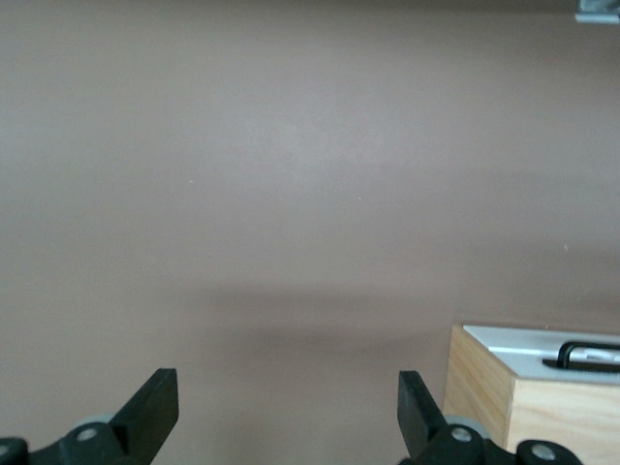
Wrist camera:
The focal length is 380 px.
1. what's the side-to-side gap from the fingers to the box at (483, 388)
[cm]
24.1 right
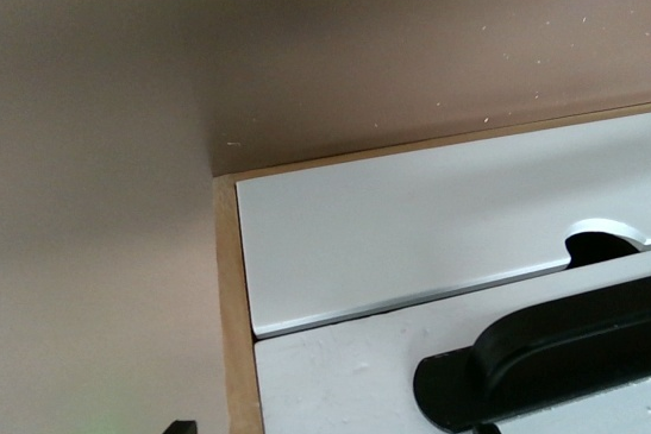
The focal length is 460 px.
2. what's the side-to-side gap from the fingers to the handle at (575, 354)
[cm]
8.6 right
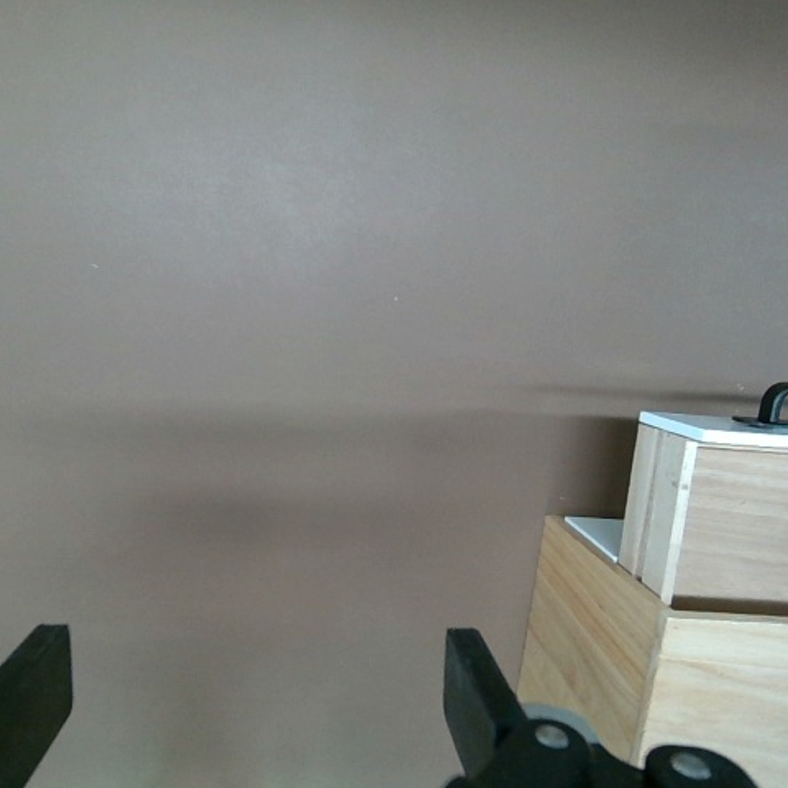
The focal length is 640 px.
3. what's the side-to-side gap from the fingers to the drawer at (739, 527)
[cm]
33.2 right
